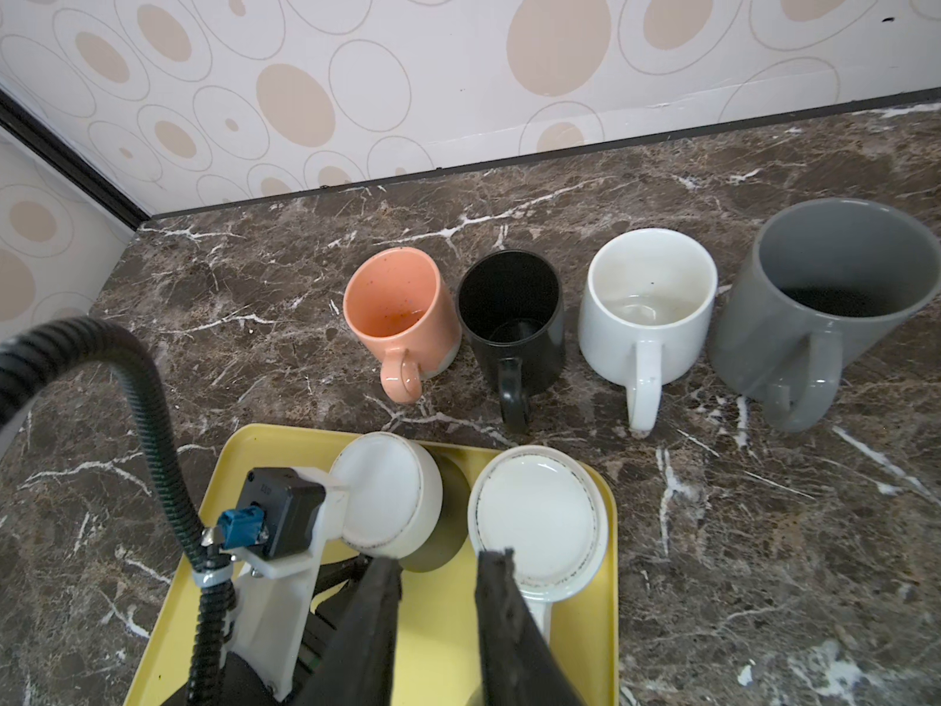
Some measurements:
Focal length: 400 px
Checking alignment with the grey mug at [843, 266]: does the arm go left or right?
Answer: Right
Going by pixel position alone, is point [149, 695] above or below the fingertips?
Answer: Below
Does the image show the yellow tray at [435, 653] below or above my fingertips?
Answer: Below
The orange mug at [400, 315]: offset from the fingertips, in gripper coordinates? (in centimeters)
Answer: 3.3 cm to the left, 6.5 cm down and 31.3 cm forward
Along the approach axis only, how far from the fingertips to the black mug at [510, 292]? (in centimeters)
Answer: 26.6 cm
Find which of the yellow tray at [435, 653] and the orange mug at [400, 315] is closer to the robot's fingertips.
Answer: The yellow tray
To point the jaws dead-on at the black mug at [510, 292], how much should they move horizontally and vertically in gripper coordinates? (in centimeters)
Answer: 6.8 cm to the right and 2.7 cm down
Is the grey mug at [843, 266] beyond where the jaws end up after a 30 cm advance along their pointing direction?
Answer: No
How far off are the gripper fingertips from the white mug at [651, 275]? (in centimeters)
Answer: 30.6 cm
